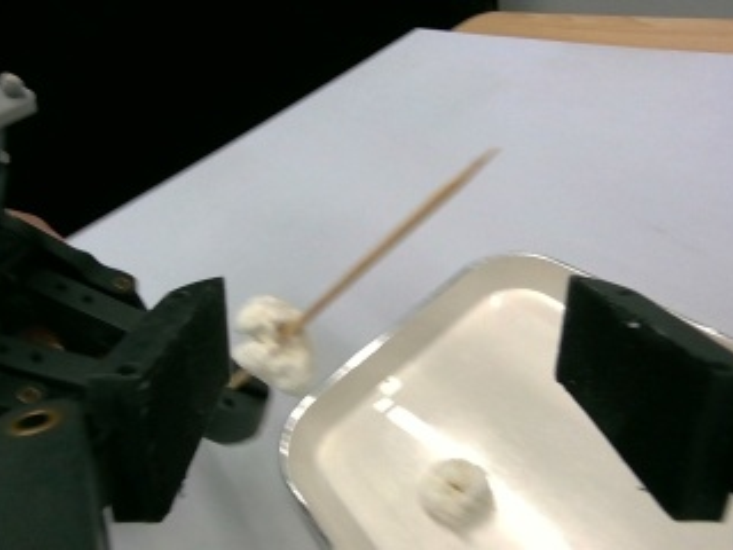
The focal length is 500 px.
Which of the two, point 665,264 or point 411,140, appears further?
point 411,140

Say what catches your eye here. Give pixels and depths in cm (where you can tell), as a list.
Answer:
- skewer (392, 241)
- tray (324, 413): 22.9 cm

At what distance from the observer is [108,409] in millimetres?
62

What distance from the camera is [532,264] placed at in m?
0.23

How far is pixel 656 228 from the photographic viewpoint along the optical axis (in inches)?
9.94

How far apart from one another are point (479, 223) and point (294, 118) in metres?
0.30

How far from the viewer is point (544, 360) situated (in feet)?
0.71

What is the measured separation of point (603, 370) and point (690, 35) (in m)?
0.43

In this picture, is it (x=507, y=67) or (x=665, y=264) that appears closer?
(x=665, y=264)

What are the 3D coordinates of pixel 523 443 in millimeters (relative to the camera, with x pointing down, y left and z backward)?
(65, -60, -192)

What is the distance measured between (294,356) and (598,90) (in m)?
0.32

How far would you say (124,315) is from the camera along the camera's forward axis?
0.16 metres

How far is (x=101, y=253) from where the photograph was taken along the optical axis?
1.420 feet

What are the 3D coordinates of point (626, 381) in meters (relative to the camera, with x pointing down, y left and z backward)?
(0.017, -0.042, -0.083)

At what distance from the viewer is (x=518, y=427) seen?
0.20 m

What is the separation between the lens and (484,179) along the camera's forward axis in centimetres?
33.0

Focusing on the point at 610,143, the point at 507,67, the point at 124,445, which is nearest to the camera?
the point at 124,445

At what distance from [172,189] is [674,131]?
0.42 meters
